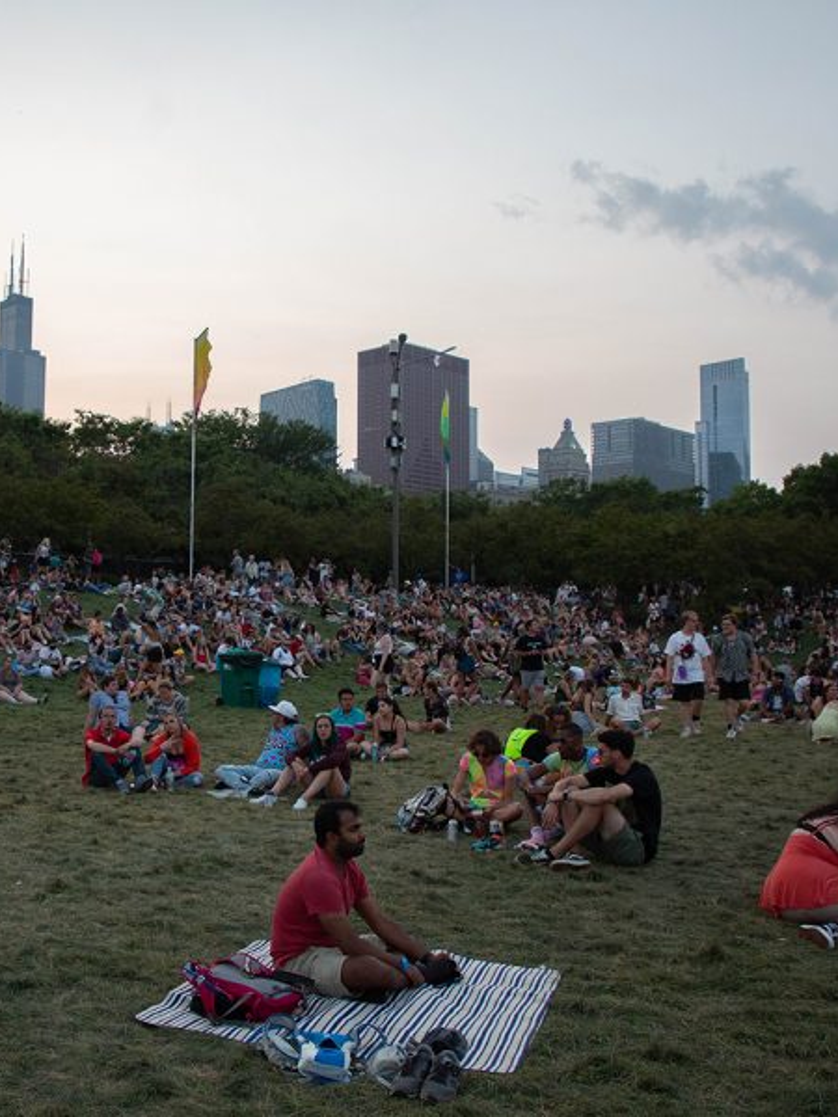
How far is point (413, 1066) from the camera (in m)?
4.25
